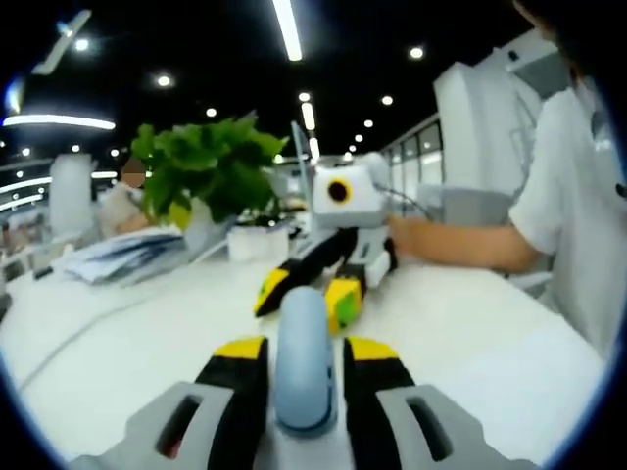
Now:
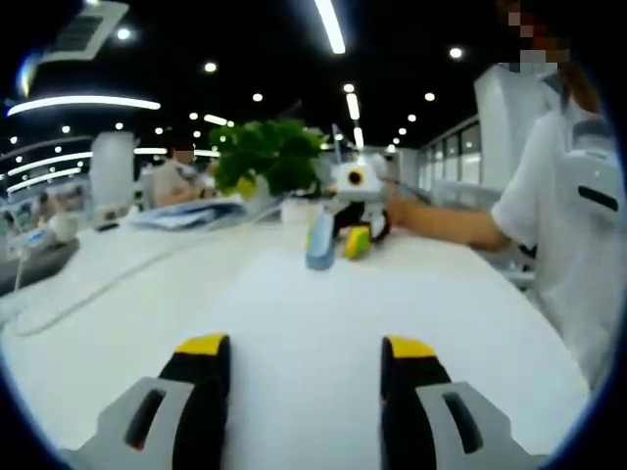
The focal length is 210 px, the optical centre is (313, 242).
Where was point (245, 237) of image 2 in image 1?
[175, 299]
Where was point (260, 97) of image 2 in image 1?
[213, 112]
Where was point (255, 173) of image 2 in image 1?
[190, 195]
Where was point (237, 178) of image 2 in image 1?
[168, 203]
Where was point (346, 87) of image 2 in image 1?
[301, 96]
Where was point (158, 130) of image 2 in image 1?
[114, 152]
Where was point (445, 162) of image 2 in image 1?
[403, 164]
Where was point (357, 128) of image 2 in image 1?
[312, 139]
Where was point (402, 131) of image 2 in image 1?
[358, 138]
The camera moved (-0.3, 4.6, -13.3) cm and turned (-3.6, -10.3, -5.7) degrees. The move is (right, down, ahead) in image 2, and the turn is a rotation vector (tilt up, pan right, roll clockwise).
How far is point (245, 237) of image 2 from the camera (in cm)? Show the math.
In image 1: (175, 299)
Lens distortion: too large to triangulate
Depth ≈ 35.5 cm
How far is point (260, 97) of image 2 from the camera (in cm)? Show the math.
In image 1: (213, 112)
Lens distortion: too large to triangulate
Depth ≈ 337.9 cm
